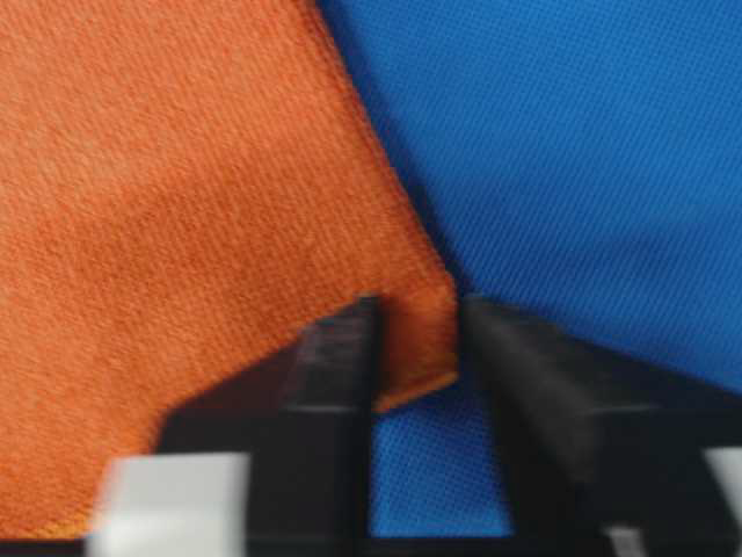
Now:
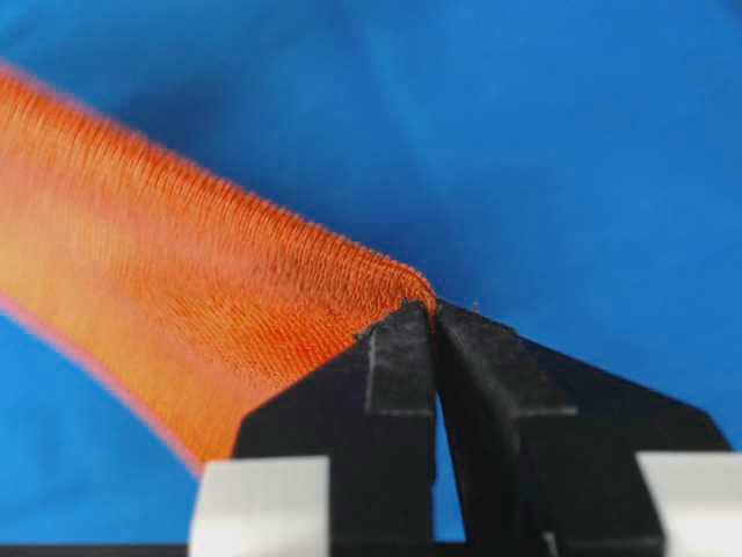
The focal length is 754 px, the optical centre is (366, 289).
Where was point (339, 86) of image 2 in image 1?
out of view
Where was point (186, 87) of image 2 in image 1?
out of view
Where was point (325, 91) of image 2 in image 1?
out of view
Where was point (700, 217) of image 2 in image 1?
out of view
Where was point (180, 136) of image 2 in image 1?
out of view
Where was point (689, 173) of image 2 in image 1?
out of view
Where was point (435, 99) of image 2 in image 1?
out of view
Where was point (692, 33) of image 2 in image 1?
out of view
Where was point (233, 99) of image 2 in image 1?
out of view
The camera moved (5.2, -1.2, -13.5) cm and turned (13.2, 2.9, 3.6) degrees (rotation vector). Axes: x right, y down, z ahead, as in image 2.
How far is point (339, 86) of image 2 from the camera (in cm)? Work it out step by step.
In image 1: out of view, so can't triangulate
Estimated depth ≈ 35.2 cm
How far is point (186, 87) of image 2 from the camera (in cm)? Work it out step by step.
In image 1: out of view, so can't triangulate
Estimated depth ≈ 35.4 cm
